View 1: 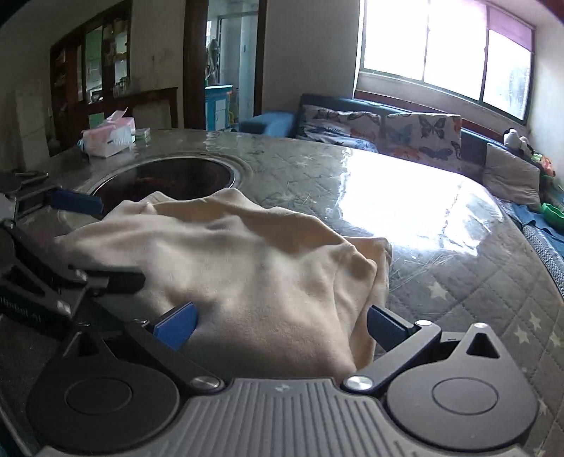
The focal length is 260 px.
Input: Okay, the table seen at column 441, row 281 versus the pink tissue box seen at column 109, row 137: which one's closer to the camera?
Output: the table
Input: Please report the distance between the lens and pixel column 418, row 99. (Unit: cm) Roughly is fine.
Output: approximately 208cm
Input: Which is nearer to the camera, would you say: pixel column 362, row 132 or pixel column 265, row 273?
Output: pixel column 265, row 273
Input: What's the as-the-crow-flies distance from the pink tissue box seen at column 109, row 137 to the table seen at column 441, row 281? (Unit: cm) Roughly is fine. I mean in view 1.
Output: approximately 66cm
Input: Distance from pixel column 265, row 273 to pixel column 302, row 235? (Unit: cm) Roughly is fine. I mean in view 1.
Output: approximately 5cm
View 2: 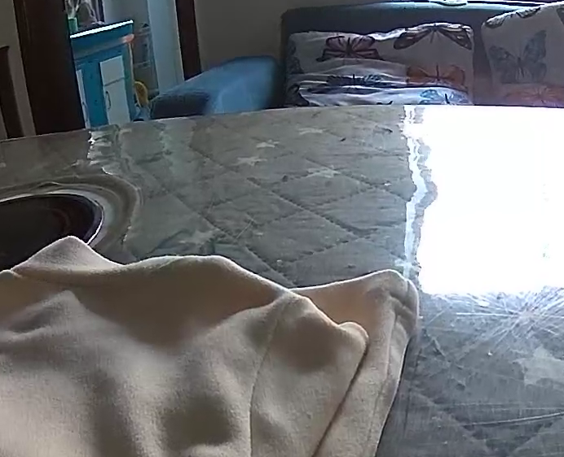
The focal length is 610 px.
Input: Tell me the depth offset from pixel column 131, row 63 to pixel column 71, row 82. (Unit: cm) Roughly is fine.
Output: approximately -107cm
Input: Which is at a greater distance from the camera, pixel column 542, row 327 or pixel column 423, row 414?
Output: pixel column 542, row 327
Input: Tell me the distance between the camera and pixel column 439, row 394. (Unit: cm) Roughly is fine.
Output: approximately 20cm
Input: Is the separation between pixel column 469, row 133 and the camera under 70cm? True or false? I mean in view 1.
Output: false
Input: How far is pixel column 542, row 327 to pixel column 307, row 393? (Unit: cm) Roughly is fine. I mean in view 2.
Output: approximately 11cm
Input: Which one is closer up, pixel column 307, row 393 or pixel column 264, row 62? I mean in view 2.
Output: pixel column 307, row 393
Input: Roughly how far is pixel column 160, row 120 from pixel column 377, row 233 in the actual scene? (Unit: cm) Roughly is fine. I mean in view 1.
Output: approximately 284cm
